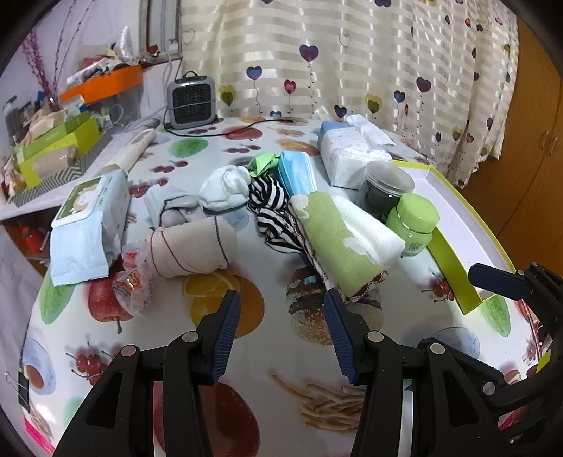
Prompt: Which is nearer in depth, the rolled green towel @ (338, 243) or pixel (384, 154)?
Response: Pretty sure it's the rolled green towel @ (338, 243).

Prompt: I'm trying to figure out if pixel (442, 255) or pixel (184, 87) is closer to the camera. Which?
Response: Pixel (442, 255) is closer.

Prompt: Find out if the fruit-print tabletop @ (267, 281) is farther than 0.12 m from the camera
(Y/N)
Response: Y.

Prompt: State how much farther from the camera pixel (381, 278) is than pixel (289, 392). Round it.
Response: Roughly 0.04 m.

Prompt: What distance separates pixel (440, 176) from the camera? Round it.
Response: Its depth is about 0.34 m.

Prompt: Work out how far pixel (424, 320) is from the camera's viewpoint. Round it.
Response: 0.17 m, roughly.

